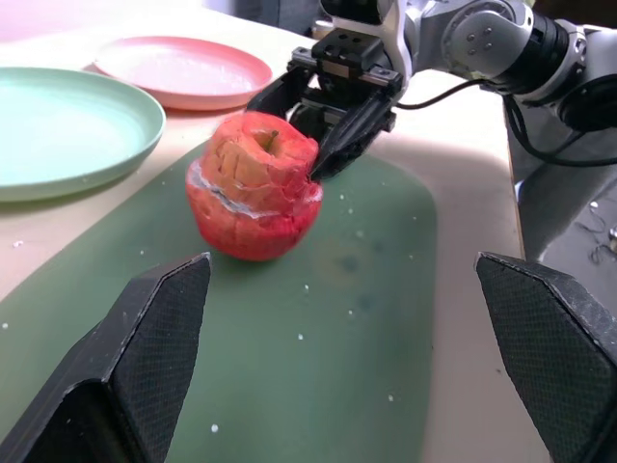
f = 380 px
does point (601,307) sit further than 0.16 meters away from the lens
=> No.
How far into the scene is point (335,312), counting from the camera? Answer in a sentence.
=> The depth is 0.210 meters.
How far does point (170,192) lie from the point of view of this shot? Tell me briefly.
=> Close to 0.271 meters.
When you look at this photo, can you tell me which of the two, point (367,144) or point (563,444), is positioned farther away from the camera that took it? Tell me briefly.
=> Farther: point (367,144)
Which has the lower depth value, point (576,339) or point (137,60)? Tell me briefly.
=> Closer: point (576,339)
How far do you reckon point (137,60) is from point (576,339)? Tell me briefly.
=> approx 0.504 meters
